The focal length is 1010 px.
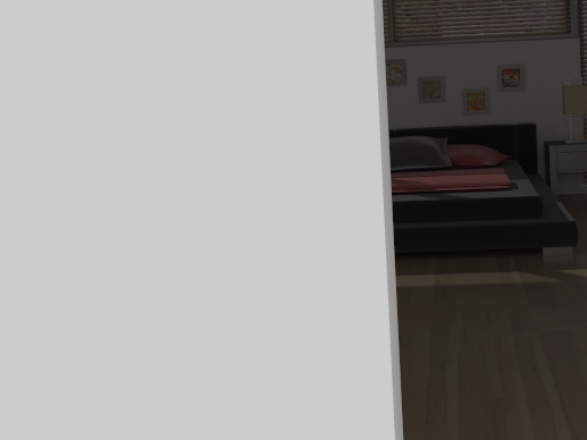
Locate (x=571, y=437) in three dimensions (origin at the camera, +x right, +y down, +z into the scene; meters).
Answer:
(0.78, 0.61, 2.81)

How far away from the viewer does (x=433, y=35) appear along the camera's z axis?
795 centimetres

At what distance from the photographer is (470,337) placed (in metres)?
3.89

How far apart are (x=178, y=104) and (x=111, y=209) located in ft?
0.64

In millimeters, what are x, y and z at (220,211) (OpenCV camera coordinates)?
(-111, -14, 1578)

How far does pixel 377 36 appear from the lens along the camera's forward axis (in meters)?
1.54

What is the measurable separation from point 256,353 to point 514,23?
6.73 m

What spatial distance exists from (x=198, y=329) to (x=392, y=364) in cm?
31

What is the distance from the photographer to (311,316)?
158 centimetres

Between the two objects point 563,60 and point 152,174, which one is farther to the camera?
point 563,60

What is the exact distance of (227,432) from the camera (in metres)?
1.63

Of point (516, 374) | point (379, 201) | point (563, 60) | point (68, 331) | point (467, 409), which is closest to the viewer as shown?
point (379, 201)

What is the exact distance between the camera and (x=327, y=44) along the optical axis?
151 cm

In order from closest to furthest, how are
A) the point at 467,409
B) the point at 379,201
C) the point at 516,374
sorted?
1. the point at 379,201
2. the point at 467,409
3. the point at 516,374

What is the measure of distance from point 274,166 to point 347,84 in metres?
0.17

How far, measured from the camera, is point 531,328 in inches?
156

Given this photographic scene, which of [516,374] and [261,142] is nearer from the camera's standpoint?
[261,142]

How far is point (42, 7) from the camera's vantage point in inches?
61.8

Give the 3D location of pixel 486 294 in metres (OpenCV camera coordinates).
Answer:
(0.88, 0.34, 4.58)

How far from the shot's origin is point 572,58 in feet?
24.6

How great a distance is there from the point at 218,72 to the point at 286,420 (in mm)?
556

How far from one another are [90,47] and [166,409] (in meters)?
0.58

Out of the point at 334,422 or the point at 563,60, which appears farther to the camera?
the point at 563,60
